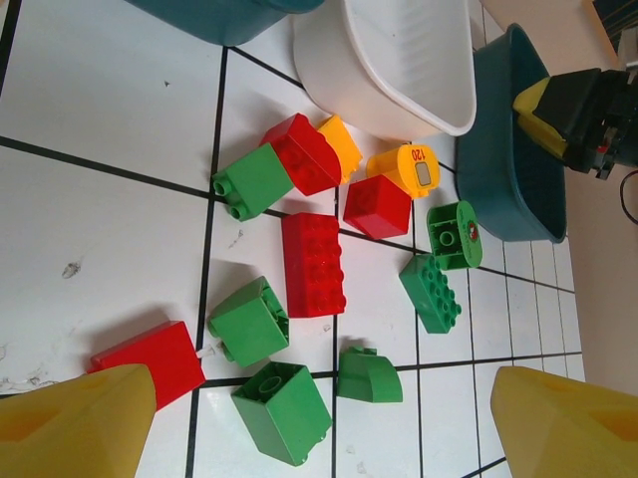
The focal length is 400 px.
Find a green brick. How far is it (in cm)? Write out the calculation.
Location: (255, 181)
Edge pixels: (237, 160), (267, 207)
Span in pixels = √((267 − 237)² + (207 − 160)²) = 56 px
Real span ≈ 3.1 cm
Distance = focal length × real span / span in pixels = 400 × 3.1 / 56 = 22.1 cm
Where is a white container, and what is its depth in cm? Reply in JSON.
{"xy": [386, 65], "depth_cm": 36.4}
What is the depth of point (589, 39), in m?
0.64
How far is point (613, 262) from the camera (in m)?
0.69
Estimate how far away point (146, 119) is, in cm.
20.1
